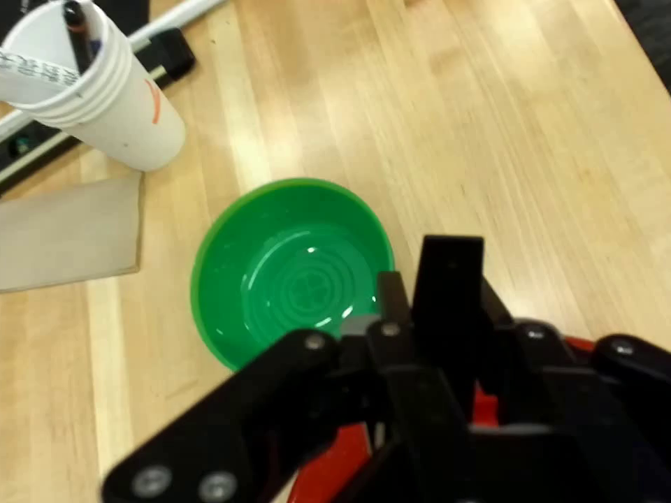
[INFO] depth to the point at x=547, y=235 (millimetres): 316
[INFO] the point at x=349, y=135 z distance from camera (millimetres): 377
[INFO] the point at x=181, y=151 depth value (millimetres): 414
